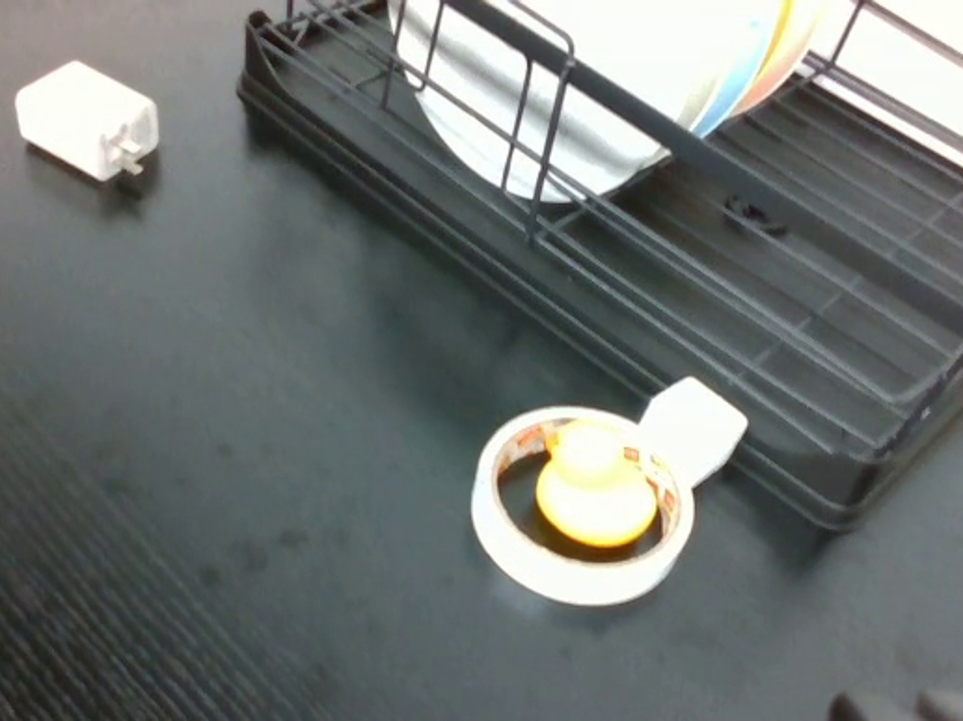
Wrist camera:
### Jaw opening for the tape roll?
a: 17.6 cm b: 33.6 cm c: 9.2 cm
c

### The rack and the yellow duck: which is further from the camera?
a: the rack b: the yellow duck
a

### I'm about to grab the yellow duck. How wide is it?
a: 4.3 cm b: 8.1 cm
a

